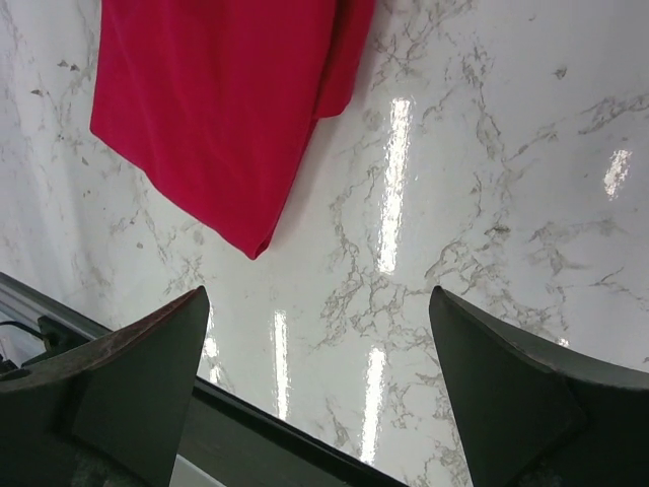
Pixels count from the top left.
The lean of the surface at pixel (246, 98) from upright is 86°.
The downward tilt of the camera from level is 53°.
